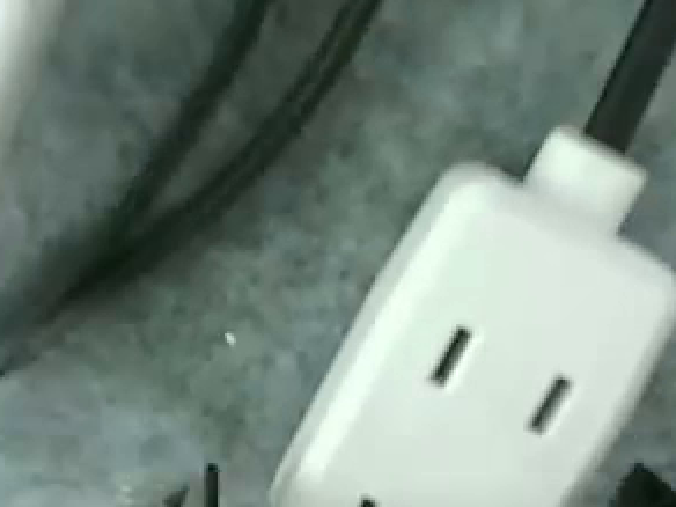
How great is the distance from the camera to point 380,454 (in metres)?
0.111

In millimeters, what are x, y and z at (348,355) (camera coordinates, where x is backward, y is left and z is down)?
(-114, -1, 11)

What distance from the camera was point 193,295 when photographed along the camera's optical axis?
0.396 ft

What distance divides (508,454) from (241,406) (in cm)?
3.3

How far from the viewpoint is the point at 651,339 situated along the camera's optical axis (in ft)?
0.353

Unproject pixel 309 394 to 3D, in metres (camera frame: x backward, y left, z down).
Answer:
(-0.125, 0.003, 0.017)

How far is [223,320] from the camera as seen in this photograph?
122 mm

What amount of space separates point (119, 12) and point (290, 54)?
0.018 m

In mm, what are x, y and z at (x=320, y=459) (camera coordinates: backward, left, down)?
(-112, 2, 22)

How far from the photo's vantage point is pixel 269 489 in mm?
130

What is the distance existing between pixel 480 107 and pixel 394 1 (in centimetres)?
1.4

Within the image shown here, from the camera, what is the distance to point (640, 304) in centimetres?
10.6

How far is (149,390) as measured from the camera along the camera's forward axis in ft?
0.409

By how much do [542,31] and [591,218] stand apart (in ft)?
0.066

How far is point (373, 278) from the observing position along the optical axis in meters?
0.120

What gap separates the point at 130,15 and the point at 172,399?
0.045 metres

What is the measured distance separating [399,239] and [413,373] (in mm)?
17

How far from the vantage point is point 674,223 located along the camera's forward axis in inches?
4.69
